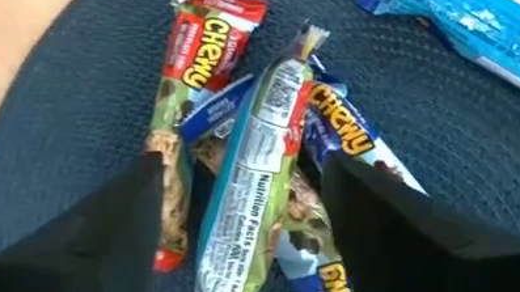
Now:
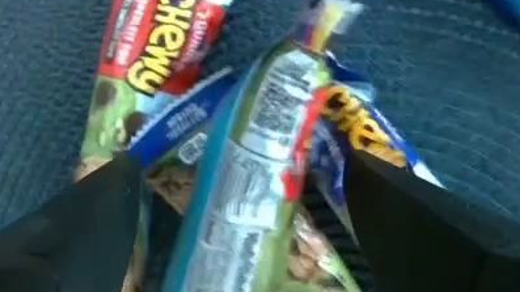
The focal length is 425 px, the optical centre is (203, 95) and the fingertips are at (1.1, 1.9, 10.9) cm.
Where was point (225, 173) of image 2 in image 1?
[248, 135]
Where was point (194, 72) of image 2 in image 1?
[227, 76]
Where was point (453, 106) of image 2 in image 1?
[408, 104]
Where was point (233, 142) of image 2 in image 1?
[252, 115]
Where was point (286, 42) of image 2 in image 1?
[285, 55]
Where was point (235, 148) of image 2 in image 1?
[253, 119]
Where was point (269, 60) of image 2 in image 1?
[275, 66]
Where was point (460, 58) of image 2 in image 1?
[413, 70]
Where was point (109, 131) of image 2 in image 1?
[170, 112]
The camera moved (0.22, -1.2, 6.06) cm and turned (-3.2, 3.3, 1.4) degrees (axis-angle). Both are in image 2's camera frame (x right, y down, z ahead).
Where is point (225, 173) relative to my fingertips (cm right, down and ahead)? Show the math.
Match in image 1: (248, 135)
Lens distortion: small
Corrected for the turn = (248, 135) rotated by (3.2, -3.3, -1.4) degrees = (224, 110)
Parallax in y = 110 − 173 = -63 px
Pixels from centre = 110 − 95 = 15 px
Depth = (focal length × move down − pixels from centre × move ahead) ÷ parallax = (425 × (-1.2) − 15 × 6.06) ÷ (-63) = (-510 − 90.9) ÷ (-63) = -600.9 ÷ (-63) = 9.5 cm
Right of the camera = (x − centre x) × depth ÷ focal length = (225 − 203) × 9.5 ÷ 425 = 0.5 cm
Down from the camera = (y − centre y) × depth ÷ focal length = (173 − 95) × 9.5 ÷ 425 = 1.7 cm
From the fingertips = (right, down, depth) − fingertips = (0.5, 1.7, 9.5) − (1.1, 1.9, 10.9) = (-0.6, -0.2, -1.4) cm
Between the fingers? yes
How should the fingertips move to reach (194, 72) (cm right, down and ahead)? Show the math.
Match in image 1: (227, 76)
Lens distortion: small
Corrected for the turn = (227, 76) rotated by (3.2, -3.3, -1.4) degrees = (202, 52)
Parallax in y = 52 − 72 = -20 px
Pixels from centre = 52 − 95 = -43 px
Depth = (focal length × move down − pixels from centre × move ahead) ÷ parallax = (425 × (-1.2) − (-43) × 6.06) ÷ (-20) = (-510 − (-260.58)) ÷ (-20) = -249.42 ÷ (-20) = 12.5 cm
Right of the camera = (x − centre x) × depth ÷ focal length = (194 − 203) × 12.5 ÷ 425 = -0.3 cm
Down from the camera = (y − centre y) × depth ÷ focal length = (72 − 95) × 12.5 ÷ 425 = -0.7 cm
From the fingertips = (right, down, depth) − fingertips = (-0.3, -0.7, 12.5) − (1.1, 1.9, 10.9) = (-1.4, -2.6, 1.6) cm
Between the fingers? no
